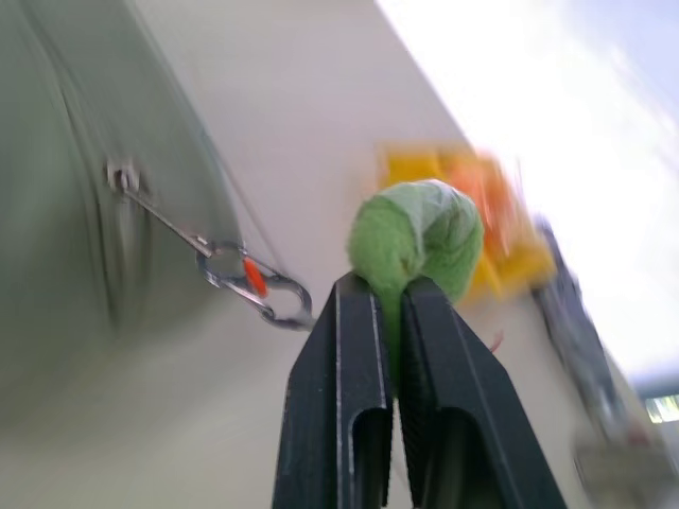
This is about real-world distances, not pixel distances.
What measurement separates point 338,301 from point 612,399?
0.506 meters

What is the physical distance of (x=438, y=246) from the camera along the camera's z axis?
0.336ft

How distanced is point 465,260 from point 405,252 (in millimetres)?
36

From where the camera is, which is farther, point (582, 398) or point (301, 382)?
point (582, 398)

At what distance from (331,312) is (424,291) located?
18 millimetres

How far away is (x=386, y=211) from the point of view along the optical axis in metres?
0.087

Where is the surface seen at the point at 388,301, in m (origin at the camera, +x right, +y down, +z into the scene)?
(0.010, 0.009, 0.078)

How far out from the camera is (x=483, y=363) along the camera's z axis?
0.065m

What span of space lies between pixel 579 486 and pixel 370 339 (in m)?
0.445

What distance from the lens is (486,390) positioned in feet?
0.202

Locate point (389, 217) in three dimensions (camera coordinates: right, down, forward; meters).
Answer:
(0.011, -0.007, 0.086)

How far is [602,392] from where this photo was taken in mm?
444

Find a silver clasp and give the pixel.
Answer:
(256,287)

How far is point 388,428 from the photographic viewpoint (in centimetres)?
6.1

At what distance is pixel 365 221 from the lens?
0.087 m

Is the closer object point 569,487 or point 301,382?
point 301,382

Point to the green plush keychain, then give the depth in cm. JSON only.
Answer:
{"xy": [416, 239], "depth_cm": 8.5}

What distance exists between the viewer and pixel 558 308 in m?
0.460
